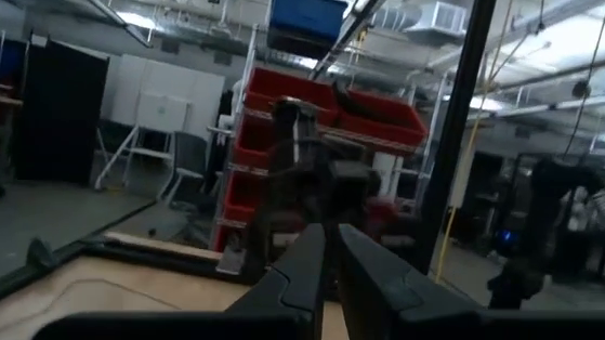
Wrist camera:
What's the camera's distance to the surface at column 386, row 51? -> Depth: 4.88 metres.
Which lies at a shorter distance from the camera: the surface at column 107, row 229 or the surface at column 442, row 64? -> The surface at column 107, row 229 is the nearer one.
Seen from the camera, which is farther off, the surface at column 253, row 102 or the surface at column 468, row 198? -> That would be the surface at column 468, row 198.
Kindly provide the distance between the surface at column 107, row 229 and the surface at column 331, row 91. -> It's about 2.17 metres.
